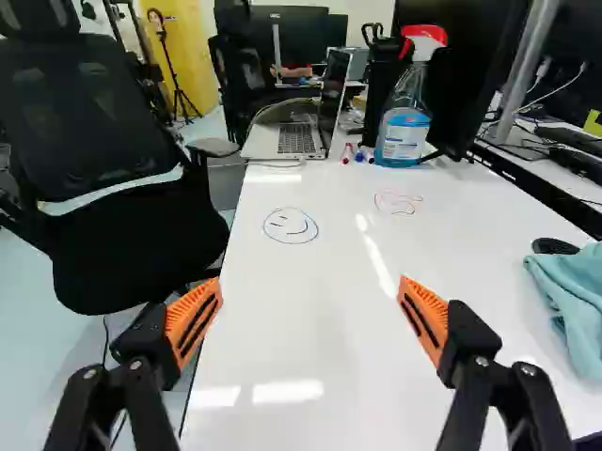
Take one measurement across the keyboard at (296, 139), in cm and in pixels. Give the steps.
Actual size ≈ 10.1 cm
Edges: (278, 139), (312, 139)
Size in the image = 312 − 278 = 34 px
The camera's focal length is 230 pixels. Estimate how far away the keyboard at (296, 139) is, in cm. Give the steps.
Distance = focal length × actual size ÷ size in the image = 230 × 10.1 ÷ 34 = 68.3 cm
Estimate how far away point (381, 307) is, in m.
0.260
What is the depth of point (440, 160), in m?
0.602
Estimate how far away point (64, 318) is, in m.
1.002
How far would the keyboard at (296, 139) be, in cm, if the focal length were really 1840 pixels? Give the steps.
Distance = focal length × actual size ÷ size in the image = 1840 × 10.1 ÷ 34 = 546.6 cm
